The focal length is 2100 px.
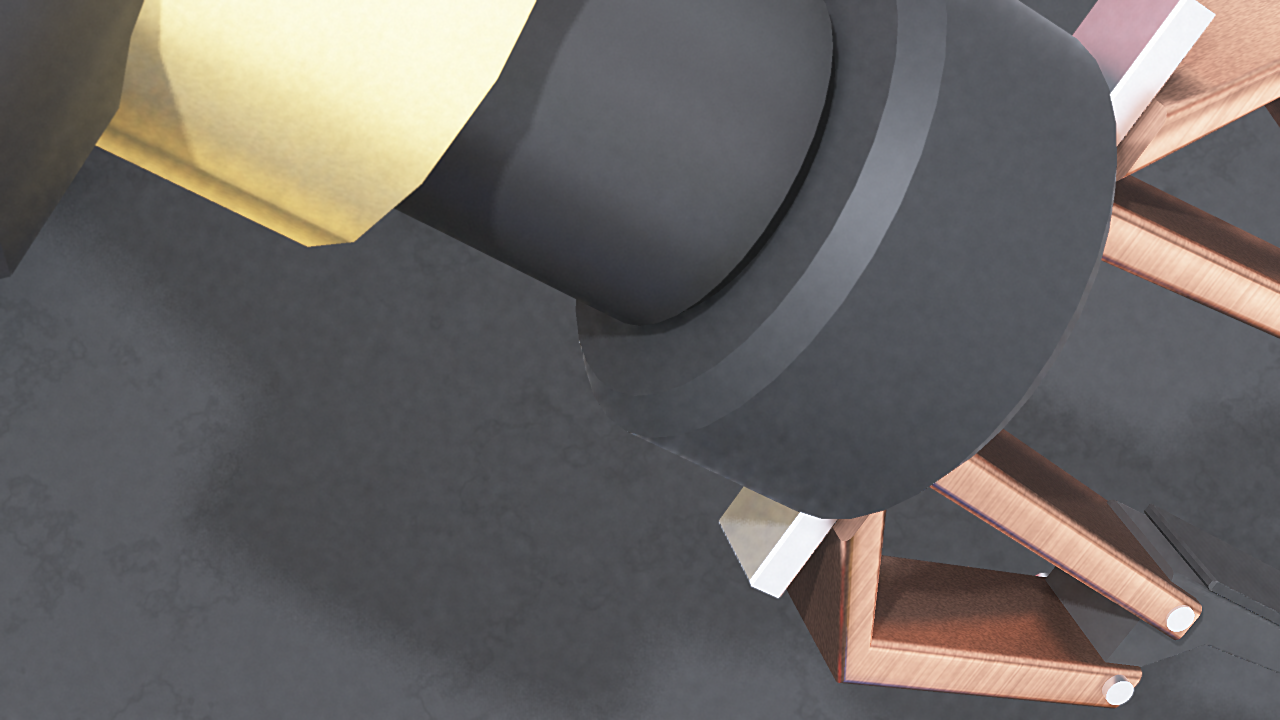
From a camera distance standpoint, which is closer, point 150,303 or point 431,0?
point 431,0

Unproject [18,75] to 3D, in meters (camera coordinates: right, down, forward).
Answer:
(-0.059, -0.027, 0.199)

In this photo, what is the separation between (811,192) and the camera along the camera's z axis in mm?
255

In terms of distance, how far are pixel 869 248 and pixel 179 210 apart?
39.1cm

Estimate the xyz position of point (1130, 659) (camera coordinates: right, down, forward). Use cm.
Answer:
(7.6, 4.6, 32.4)

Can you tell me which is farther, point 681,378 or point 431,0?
point 681,378

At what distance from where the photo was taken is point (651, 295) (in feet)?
0.857

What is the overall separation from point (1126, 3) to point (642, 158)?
79 mm

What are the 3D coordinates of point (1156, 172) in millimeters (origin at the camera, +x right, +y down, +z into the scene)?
(148, -54, 605)

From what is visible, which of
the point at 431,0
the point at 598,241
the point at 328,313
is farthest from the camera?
the point at 328,313

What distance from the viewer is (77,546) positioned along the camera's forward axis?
566 millimetres

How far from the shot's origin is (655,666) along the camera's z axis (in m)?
0.553

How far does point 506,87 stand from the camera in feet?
0.779

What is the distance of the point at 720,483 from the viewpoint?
1.874 ft

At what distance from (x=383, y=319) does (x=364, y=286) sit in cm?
1.2

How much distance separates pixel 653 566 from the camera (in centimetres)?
56.3

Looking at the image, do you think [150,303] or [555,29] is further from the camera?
[150,303]

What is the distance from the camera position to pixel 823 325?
249mm

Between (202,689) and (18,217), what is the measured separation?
359mm

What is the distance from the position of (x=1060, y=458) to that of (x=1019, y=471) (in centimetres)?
27.4

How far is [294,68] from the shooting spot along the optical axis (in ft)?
0.730

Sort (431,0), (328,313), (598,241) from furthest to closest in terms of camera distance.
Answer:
(328,313) → (598,241) → (431,0)
